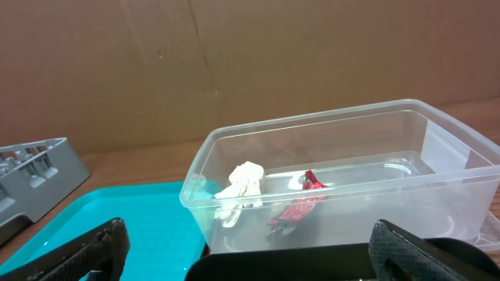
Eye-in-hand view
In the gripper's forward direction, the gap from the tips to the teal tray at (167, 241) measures 19.1 centimetres.
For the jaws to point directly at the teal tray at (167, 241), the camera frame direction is down.
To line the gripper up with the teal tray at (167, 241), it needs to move 11.4 centimetres left.
